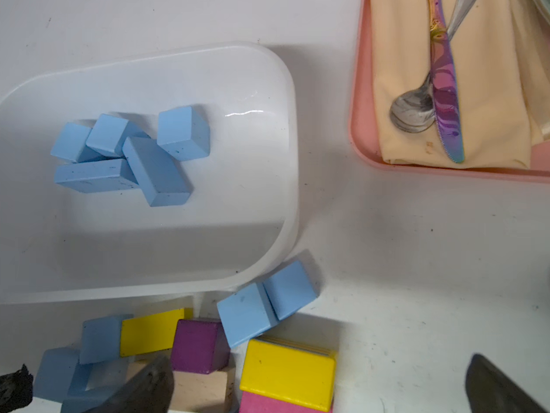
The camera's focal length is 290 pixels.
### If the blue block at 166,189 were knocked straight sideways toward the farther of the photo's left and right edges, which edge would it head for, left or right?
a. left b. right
b

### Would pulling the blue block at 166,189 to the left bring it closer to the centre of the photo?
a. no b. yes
a

